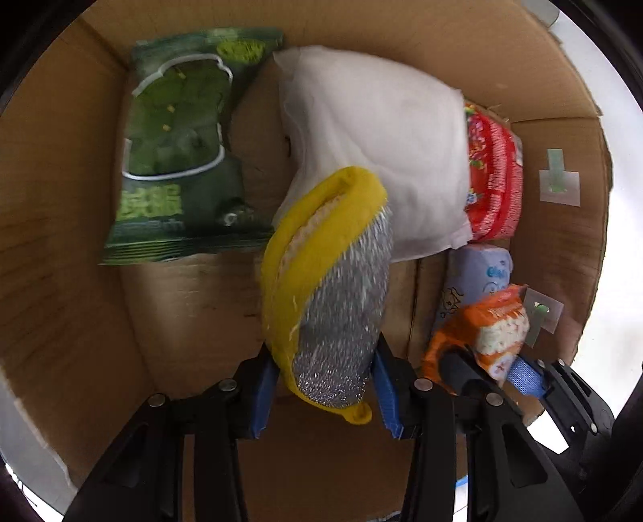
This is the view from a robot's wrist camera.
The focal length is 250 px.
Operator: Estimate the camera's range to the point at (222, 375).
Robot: 5.4 inches from the camera.
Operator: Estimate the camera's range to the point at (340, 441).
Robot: 5.6 inches from the camera.
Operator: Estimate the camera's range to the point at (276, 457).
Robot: 4.9 inches from the camera.
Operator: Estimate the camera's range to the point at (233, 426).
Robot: 2.4 inches from the camera.
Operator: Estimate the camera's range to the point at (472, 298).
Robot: 5.9 inches from the camera.
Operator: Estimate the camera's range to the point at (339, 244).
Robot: 2.5 inches from the camera.
